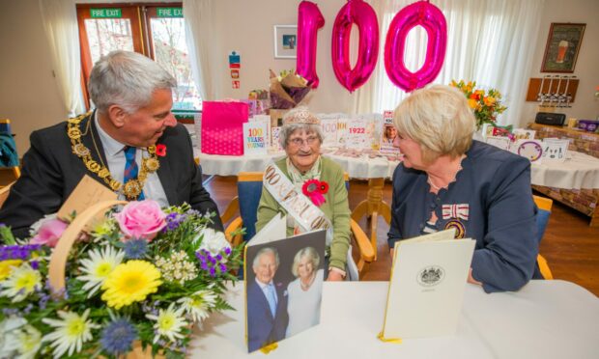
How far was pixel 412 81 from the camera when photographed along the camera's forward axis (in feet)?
13.0

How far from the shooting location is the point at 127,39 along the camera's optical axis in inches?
201

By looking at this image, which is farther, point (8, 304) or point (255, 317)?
point (255, 317)

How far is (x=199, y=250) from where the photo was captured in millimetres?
664

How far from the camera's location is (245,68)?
189 inches

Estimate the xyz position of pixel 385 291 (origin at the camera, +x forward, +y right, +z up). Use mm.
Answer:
(951, 267, -352)

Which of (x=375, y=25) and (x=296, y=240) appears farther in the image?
(x=375, y=25)

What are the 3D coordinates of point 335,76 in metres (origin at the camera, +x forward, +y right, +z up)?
(4.68, 0.56, 1.58)

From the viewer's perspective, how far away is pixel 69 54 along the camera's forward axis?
201 inches

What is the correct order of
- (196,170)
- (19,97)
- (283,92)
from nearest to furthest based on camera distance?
(196,170), (283,92), (19,97)

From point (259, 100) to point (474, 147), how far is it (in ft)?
6.71

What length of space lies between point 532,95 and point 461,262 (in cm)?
515

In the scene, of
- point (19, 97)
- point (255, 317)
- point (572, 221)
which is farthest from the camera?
point (19, 97)

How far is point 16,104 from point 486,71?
7854 mm

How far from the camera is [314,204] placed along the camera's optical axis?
162cm

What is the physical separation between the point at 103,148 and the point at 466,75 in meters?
4.74

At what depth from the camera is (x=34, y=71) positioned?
5297mm

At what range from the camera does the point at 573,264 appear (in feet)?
8.66

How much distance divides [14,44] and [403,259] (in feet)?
23.7

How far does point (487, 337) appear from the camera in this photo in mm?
779

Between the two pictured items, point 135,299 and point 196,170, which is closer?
point 135,299

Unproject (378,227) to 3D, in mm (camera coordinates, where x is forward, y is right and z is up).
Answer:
(3359, 870, -528)

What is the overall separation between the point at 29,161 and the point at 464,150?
1.65 metres
